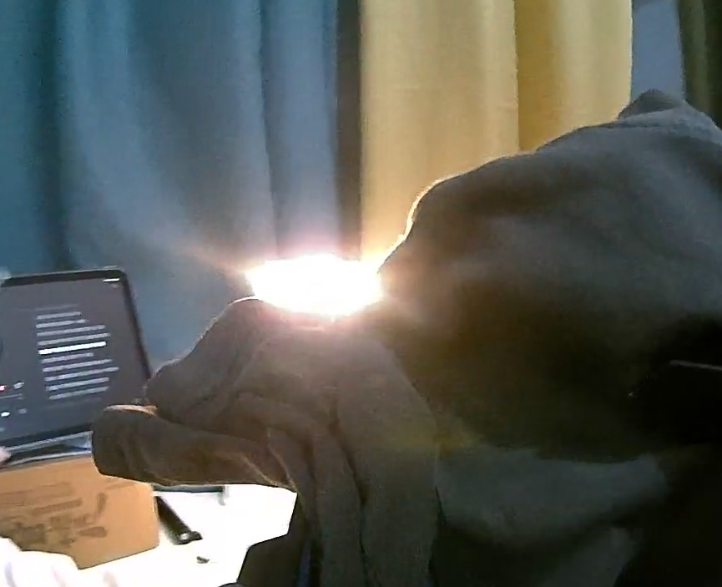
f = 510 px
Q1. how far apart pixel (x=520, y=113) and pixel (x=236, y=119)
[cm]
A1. 36.4cm.

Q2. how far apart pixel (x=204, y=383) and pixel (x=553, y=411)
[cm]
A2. 8.8cm.

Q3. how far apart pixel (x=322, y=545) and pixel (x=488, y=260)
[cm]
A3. 7.3cm.

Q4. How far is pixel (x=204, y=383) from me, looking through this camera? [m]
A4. 0.128m.

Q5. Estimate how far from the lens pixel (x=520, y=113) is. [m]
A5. 0.623m.

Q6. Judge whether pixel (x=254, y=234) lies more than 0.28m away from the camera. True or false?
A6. True.

